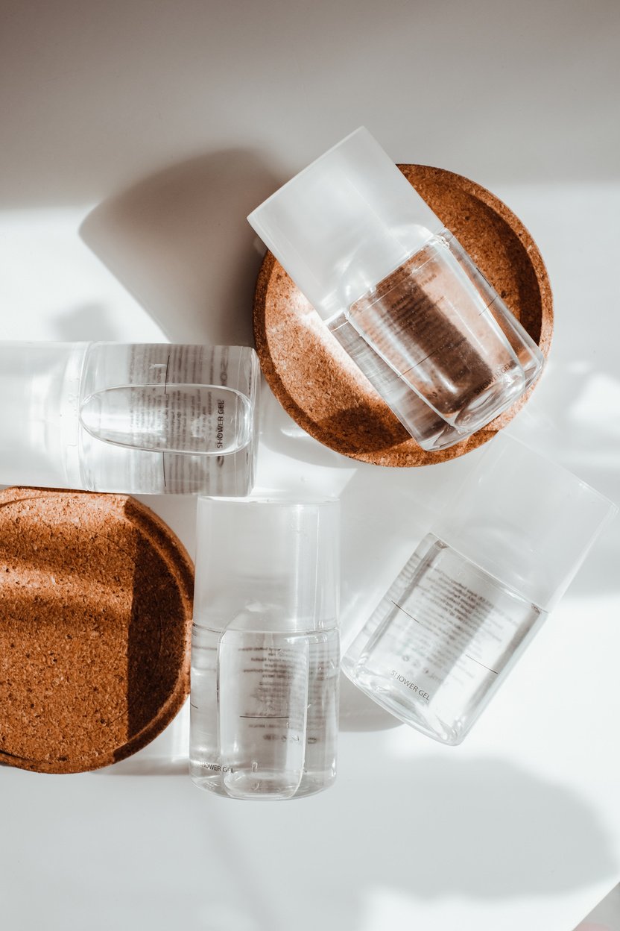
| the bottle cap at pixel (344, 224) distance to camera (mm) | 415 |
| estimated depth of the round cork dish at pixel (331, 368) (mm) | 468 |
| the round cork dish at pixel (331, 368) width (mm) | 149 |
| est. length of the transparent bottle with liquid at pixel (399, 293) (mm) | 143 |
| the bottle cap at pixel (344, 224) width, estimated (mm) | 67 |
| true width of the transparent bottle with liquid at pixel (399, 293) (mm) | 71 |
